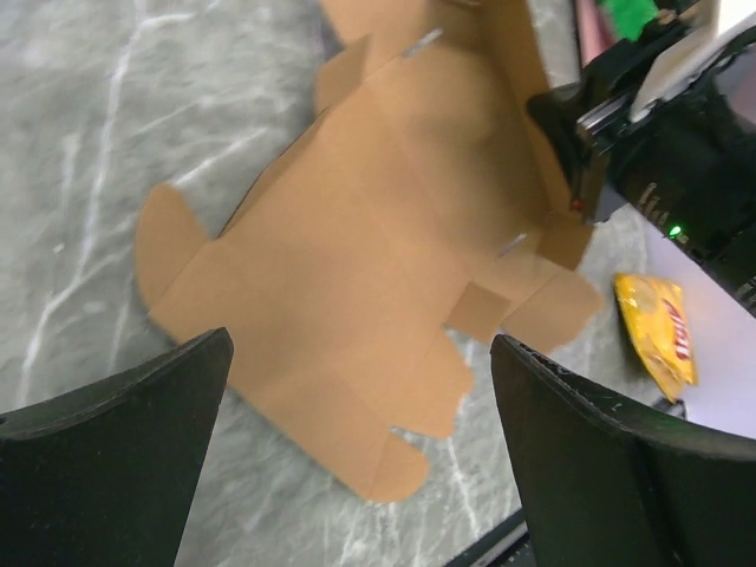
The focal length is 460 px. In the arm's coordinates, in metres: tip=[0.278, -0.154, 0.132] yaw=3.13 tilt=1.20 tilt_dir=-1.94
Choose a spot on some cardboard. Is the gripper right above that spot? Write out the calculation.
Cardboard: pixel (414, 219)
Going straight down, the gripper lands at: (208, 350)
Offset right in the image ≈ 0.139 m
Offset up in the image ≈ 0.100 m
Image right, in the arm's axes = (cos(yaw), sin(yaw)) = (cos(3.13), sin(3.13)) = (-1.000, 0.012)
Image up, in the arm's axes = (-sin(yaw), cos(yaw)) = (-0.012, -1.000)
Move = offset right · image right + offset up · image up = 0.139 · (-1.000, 0.012) + 0.100 · (-0.012, -1.000) = (-0.140, -0.098) m
Target = tip + move = (0.278, -0.154) + (-0.140, -0.098) = (0.138, -0.252) m
Distance to move = √((-0.140)² + (-0.098)²) = 0.171 m
Lined up (within 0.02 m)? 0.171 ≥ 0.02, so no
